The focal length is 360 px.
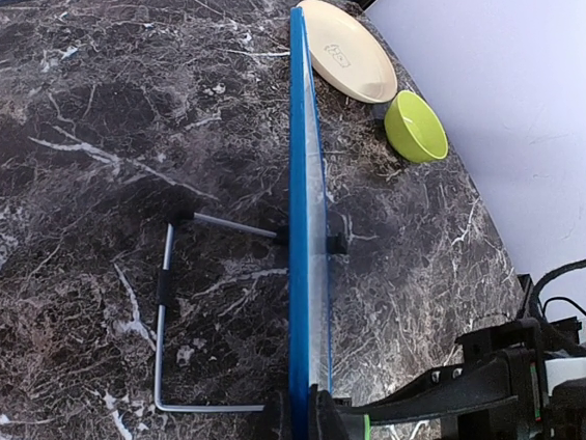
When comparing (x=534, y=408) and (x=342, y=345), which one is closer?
(x=534, y=408)

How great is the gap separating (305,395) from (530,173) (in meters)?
0.721

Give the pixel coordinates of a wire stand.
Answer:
(160, 332)

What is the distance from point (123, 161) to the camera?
0.865 ft

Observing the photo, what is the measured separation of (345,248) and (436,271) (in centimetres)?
17.0

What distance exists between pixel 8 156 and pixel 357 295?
34.4 cm

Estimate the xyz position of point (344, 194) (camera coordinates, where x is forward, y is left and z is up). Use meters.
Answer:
(0.400, -0.059, 0.029)

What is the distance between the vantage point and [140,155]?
0.274 m

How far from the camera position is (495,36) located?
558 mm

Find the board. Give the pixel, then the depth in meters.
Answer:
(299, 226), 0.111 meters

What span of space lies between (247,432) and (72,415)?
133 millimetres

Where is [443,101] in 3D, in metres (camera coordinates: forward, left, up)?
(0.692, -0.325, 0.255)

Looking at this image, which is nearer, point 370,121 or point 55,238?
point 55,238

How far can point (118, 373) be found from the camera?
0.209m

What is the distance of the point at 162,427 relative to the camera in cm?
21.1

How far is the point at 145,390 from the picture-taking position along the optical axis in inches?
8.49

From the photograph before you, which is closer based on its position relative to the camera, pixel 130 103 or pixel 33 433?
pixel 33 433

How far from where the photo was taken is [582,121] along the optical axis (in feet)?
1.638

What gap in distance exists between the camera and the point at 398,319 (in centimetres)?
38.3
